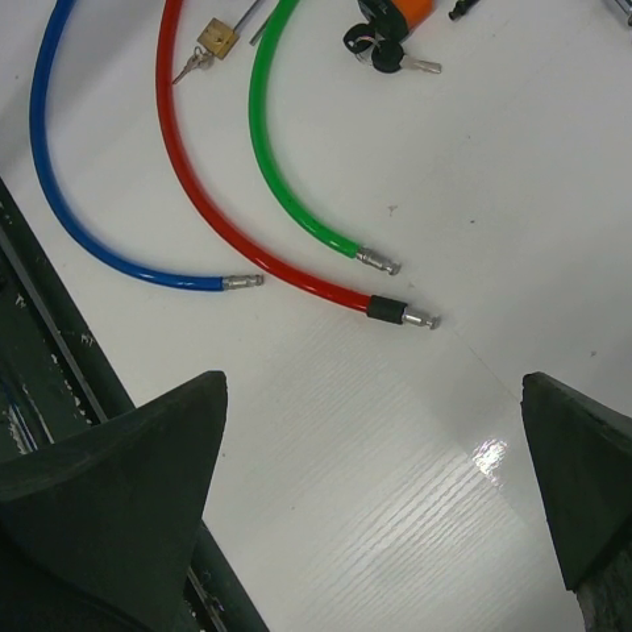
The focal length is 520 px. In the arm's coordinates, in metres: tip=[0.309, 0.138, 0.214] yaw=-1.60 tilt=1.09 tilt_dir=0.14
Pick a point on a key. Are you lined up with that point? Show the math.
Key: pixel (387, 58)
Spot straight below the gripper: (473, 407)
Gap right in the image ~ -0.052 m
Gap up in the image ~ 0.262 m
Image right, in the arm's axes = (cos(yaw), sin(yaw)) = (cos(-1.60), sin(-1.60)) = (-0.029, -1.000)
Image up, in the arm's axes = (-sin(yaw), cos(yaw)) = (1.000, -0.029)
Move = gap right * image right + gap up * image up = -0.052 * (-0.029, -1.000) + 0.262 * (1.000, -0.029) = (0.264, 0.044) m
New position = tip + move = (0.309, 0.138) + (0.264, 0.044) = (0.573, 0.182) m
Distance to move = sqrt(0.264**2 + 0.044**2) = 0.268 m
Lined up (within 0.02 m)? 0.268 >= 0.02, so no
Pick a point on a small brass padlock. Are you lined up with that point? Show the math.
Small brass padlock: pixel (217, 38)
Spot straight below the gripper: (473, 407)
Gap right in the image ~ -0.207 m
Gap up in the image ~ 0.322 m
Image right, in the arm's axes = (cos(yaw), sin(yaw)) = (cos(-1.60), sin(-1.60)) = (-0.029, -1.000)
Image up, in the arm's axes = (-sin(yaw), cos(yaw)) = (1.000, -0.029)
Move = gap right * image right + gap up * image up = -0.207 * (-0.029, -1.000) + 0.322 * (1.000, -0.029) = (0.328, 0.198) m
New position = tip + move = (0.309, 0.138) + (0.328, 0.198) = (0.637, 0.336) m
Distance to move = sqrt(0.328**2 + 0.198**2) = 0.383 m
Lined up (within 0.02 m)? 0.383 >= 0.02, so no
